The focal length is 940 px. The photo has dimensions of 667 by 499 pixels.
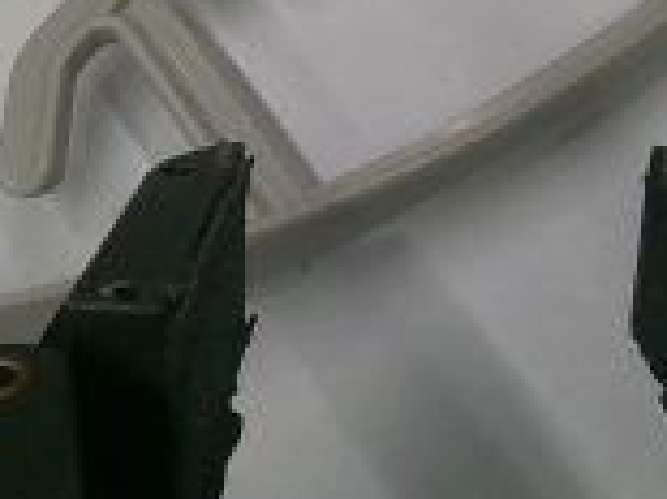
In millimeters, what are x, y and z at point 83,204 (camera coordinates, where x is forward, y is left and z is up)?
(156, 41, 8)

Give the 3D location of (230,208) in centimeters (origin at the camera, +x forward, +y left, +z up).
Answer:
(9.1, 1.0, 0.4)

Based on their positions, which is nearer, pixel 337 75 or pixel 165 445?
pixel 165 445

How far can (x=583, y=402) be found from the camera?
13.6 centimetres

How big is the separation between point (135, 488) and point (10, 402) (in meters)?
0.013

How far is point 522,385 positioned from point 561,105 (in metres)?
0.048

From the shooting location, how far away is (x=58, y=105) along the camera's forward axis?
16.1 centimetres

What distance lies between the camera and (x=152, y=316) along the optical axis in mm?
71

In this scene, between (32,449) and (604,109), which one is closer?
(32,449)

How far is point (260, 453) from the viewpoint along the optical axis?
13.7cm

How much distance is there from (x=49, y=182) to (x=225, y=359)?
0.262ft

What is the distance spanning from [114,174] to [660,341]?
3.82 inches

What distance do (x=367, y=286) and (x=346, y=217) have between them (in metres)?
0.011

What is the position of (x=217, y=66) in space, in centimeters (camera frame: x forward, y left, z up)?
(16.1, 2.0, 3.2)

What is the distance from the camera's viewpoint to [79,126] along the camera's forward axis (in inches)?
6.39

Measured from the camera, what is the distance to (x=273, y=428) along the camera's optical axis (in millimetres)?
139

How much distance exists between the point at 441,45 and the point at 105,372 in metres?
0.107

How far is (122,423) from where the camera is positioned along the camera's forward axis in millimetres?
73

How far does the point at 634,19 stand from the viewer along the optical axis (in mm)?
160

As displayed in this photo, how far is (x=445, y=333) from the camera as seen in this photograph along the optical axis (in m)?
0.142

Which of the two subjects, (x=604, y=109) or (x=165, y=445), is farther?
(x=604, y=109)
